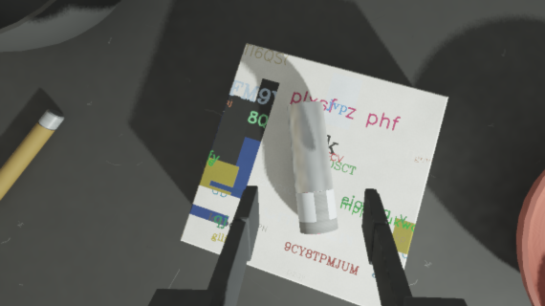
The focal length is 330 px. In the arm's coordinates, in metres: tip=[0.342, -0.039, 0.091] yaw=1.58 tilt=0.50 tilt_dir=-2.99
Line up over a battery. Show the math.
Battery: at (312, 168)
Going straight down, the gripper lands at: (314, 200)
Offset right in the picture: about -0.002 m
Offset up in the picture: about 0.016 m
Picture right, in the arm's axes = (cos(yaw), sin(yaw)) = (cos(1.58), sin(1.58)) = (-0.009, 1.000)
Picture up, in the arm's axes = (-sin(yaw), cos(yaw)) = (-1.000, -0.009)
Move = offset right * picture right + offset up * picture up = -0.002 * (-0.009, 1.000) + 0.016 * (-1.000, -0.009) = (-0.016, -0.002) m
New position = tip + move = (0.342, -0.039) + (-0.016, -0.002) = (0.326, -0.041) m
Length of the move = sqrt((-0.016)^2 + (-0.002)^2) = 0.016 m
Already lined up (within 0.02 m)? 0.016 < 0.02, so yes
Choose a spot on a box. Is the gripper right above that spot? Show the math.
Box: at (362, 154)
Going straight down, the gripper lands at: (314, 200)
Offset right in the picture: about 0.026 m
Offset up in the picture: about 0.025 m
Picture right, in the arm's axes = (cos(yaw), sin(yaw)) = (cos(1.58), sin(1.58)) = (-0.009, 1.000)
Picture up, in the arm's axes = (-sin(yaw), cos(yaw)) = (-1.000, -0.009)
Move = offset right * picture right + offset up * picture up = 0.026 * (-0.009, 1.000) + 0.025 * (-1.000, -0.009) = (-0.025, 0.026) m
New position = tip + move = (0.342, -0.039) + (-0.025, 0.026) = (0.317, -0.013) m
Length of the move = sqrt((-0.025)^2 + 0.026^2) = 0.036 m
Lined up (within 0.02 m)? 0.036 >= 0.02, so no
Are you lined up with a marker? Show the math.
Marker: at (29, 149)
Going straight down, the gripper lands at: (314, 200)
Offset right in the picture: about -0.222 m
Offset up in the picture: about 0.025 m
Picture right, in the arm's axes = (cos(yaw), sin(yaw)) = (cos(1.58), sin(1.58)) = (-0.009, 1.000)
Picture up, in the arm's axes = (-sin(yaw), cos(yaw)) = (-1.000, -0.009)
Move = offset right * picture right + offset up * picture up = -0.222 * (-0.009, 1.000) + 0.025 * (-1.000, -0.009) = (-0.023, -0.222) m
New position = tip + move = (0.342, -0.039) + (-0.023, -0.222) = (0.319, -0.261) m
Length of the move = sqrt((-0.023)^2 + (-0.222)^2) = 0.223 m
Lined up (within 0.02 m)? 0.223 >= 0.02, so no
